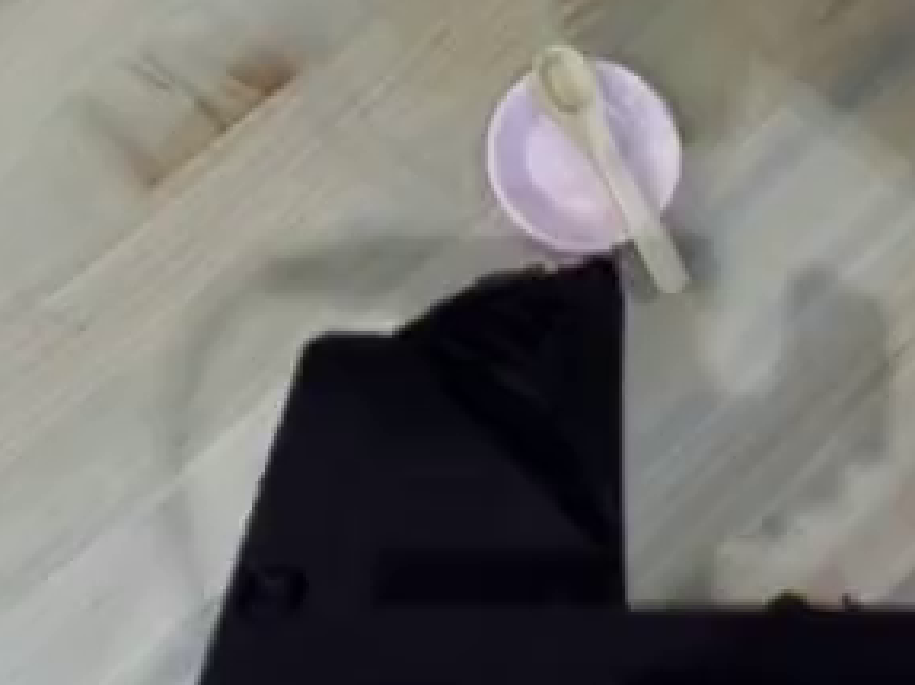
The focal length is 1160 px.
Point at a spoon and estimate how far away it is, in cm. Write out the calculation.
Location: (565, 81)
Edge pixels: (547, 49), (668, 291)
Size in the image = √((668 - 547)² + (291 - 49)²) = 271 px
Actual size ≈ 10.9 cm
Distance from the camera = focal length · actual size / size in the image = 1160 · 10.9 / 271 = 46.7 cm
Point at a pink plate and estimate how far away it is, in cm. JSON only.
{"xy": [540, 170], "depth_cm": 47.2}
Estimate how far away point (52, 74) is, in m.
0.454
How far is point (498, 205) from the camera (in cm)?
47.4
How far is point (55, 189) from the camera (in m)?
0.450
